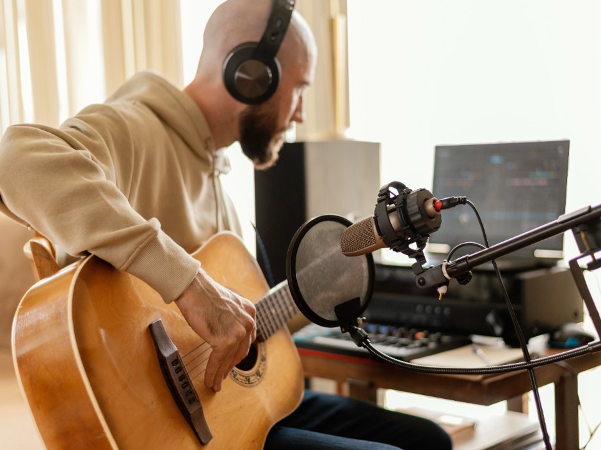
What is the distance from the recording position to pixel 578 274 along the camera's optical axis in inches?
26.7

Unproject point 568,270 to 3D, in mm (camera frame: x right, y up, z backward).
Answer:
(645, -109, -1600)

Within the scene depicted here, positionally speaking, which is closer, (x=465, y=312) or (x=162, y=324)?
(x=162, y=324)

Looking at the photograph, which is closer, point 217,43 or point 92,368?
point 92,368

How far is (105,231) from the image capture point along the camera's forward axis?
3.28 ft

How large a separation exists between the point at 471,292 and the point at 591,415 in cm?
67

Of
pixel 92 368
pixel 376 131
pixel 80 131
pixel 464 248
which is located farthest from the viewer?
pixel 376 131

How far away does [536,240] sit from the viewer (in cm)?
66

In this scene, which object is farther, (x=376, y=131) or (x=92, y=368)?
(x=376, y=131)

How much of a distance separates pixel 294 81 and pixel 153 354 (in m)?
0.78

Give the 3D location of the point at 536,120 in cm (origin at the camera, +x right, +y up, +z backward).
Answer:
(70, 31, -196)

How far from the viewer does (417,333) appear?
62.9 inches

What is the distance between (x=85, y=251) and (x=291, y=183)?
1045 mm

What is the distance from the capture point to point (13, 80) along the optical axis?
2828mm

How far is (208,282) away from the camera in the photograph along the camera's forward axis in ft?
3.48

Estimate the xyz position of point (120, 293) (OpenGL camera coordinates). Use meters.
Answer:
(-0.28, -0.11, -1.04)

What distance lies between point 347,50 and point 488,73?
1.55 ft

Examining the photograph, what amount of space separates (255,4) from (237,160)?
0.96 m

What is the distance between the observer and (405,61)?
2.19 meters

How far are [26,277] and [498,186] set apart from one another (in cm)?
143

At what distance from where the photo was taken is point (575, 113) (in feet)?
6.19

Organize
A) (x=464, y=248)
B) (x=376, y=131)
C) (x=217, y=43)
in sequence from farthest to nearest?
(x=376, y=131)
(x=464, y=248)
(x=217, y=43)

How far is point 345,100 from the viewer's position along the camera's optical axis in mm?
2303
